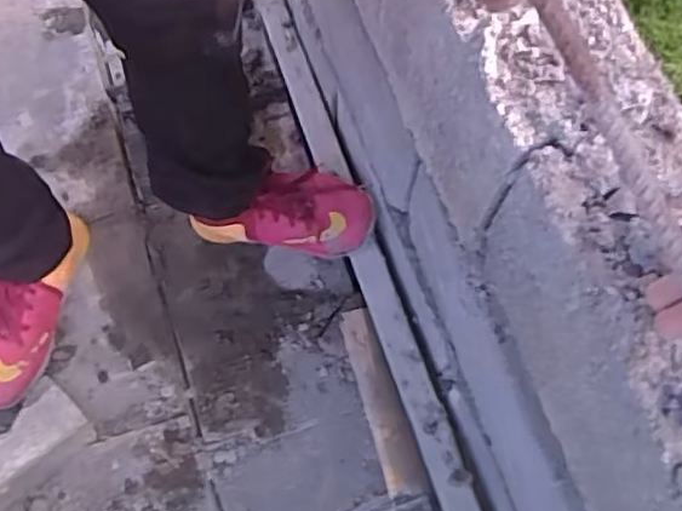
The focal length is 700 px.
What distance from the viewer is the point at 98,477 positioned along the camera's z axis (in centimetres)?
91.9

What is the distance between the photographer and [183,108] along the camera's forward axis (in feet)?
2.536

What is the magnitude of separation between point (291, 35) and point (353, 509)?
0.707 m

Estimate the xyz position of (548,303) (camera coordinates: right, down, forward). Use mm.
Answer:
(145, 33, 493)

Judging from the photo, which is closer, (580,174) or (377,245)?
(580,174)

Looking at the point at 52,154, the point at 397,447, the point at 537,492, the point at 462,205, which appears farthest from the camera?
the point at 52,154

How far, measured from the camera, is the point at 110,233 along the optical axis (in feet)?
3.404

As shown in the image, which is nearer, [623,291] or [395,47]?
[623,291]

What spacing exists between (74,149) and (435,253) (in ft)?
2.080

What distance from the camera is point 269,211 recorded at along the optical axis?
946mm

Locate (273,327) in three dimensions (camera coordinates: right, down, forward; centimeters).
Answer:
(-9.6, 10.2, 99.5)

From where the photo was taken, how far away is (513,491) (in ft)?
2.474

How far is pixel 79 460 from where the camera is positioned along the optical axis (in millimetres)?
924

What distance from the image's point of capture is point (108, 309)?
1000 millimetres

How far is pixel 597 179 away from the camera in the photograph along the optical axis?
0.443 m

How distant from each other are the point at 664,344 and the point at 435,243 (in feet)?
1.165

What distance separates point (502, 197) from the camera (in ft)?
1.695

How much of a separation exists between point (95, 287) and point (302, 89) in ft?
1.397

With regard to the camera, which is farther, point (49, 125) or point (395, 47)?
point (49, 125)

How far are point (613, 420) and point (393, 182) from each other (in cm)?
44.9

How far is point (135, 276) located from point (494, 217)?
635 millimetres

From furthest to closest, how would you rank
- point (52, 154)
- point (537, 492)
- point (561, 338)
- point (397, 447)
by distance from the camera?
point (52, 154)
point (397, 447)
point (537, 492)
point (561, 338)

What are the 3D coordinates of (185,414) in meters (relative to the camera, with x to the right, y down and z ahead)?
(-0.209, 0.214, 0.944)
